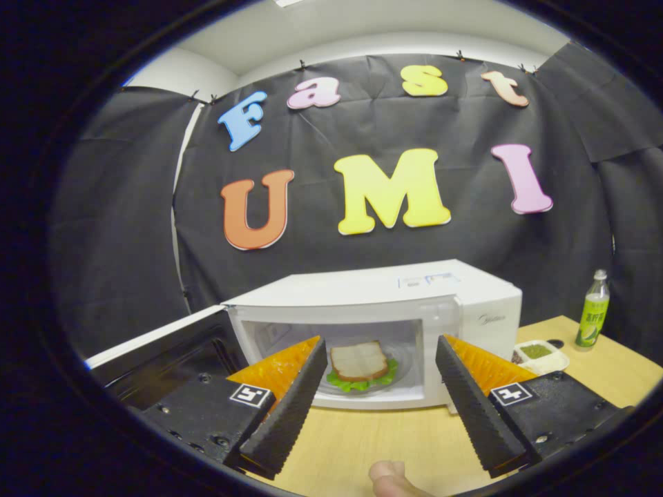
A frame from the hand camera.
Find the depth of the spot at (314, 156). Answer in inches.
27.0 in
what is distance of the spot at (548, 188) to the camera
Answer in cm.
45.3 cm
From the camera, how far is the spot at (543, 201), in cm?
46.2 cm
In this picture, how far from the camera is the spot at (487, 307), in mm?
199 mm
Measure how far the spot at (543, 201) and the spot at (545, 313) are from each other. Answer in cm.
45.7 cm
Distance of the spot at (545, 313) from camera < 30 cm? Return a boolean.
false
